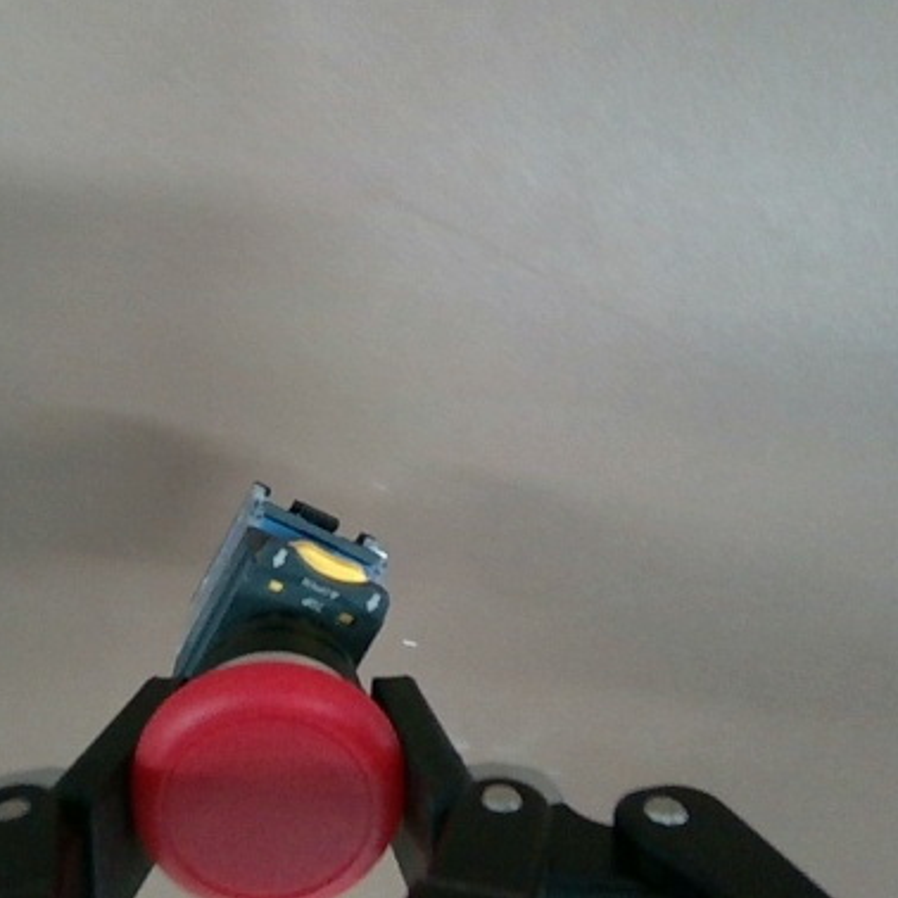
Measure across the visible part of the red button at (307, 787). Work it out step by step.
Actual span ≈ 3.7 cm
Edge pixels: (134, 787), (402, 787)
Span in the image = 402 - 134 = 268 px
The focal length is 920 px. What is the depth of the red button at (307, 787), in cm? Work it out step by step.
Depth = focal length * actual span / span in the image = 920 * 3.7 / 268 = 12.7 cm
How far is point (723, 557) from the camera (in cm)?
27.8
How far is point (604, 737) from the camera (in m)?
0.289
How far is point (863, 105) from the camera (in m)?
0.252
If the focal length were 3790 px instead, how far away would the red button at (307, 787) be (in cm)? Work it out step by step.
Depth = focal length * actual span / span in the image = 3790 * 3.7 / 268 = 52.3 cm
